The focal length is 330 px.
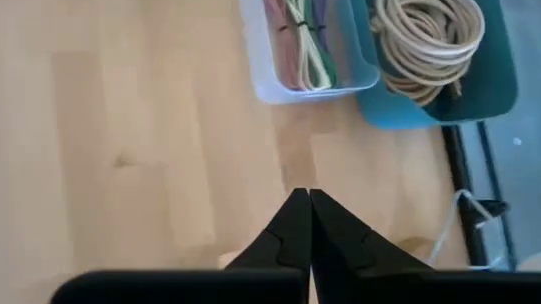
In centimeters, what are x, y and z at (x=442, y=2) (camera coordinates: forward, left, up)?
(43.9, -24.0, 20.8)

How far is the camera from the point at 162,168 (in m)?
0.364

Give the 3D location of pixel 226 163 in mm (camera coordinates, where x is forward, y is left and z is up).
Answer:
(389, 52, -14)

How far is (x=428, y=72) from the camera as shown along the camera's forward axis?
41.0 cm

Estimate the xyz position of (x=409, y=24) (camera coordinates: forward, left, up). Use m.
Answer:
(0.376, -0.165, 0.151)

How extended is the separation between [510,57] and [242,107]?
1.169 ft

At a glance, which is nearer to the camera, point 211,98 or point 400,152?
point 211,98

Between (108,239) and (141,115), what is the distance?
0.444ft

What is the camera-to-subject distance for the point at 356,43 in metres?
0.418

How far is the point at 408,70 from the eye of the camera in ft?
1.359

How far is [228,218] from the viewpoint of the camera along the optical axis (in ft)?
1.254

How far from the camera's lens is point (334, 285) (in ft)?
0.240

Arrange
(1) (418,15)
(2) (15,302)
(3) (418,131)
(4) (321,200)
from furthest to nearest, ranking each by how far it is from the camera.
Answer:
1. (3) (418,131)
2. (1) (418,15)
3. (2) (15,302)
4. (4) (321,200)

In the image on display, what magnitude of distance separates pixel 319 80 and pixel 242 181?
0.161 m

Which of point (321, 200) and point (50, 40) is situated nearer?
point (321, 200)

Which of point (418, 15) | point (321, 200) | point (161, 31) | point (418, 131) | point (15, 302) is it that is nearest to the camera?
point (321, 200)

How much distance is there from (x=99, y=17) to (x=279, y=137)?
24.7 cm

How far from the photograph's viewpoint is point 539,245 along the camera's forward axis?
1.696m

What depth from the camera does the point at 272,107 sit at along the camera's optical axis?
0.419 metres

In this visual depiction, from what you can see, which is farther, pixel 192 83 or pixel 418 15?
pixel 418 15

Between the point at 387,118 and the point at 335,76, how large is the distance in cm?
8.8

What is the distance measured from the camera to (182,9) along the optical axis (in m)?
0.394

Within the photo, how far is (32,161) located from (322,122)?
331 mm
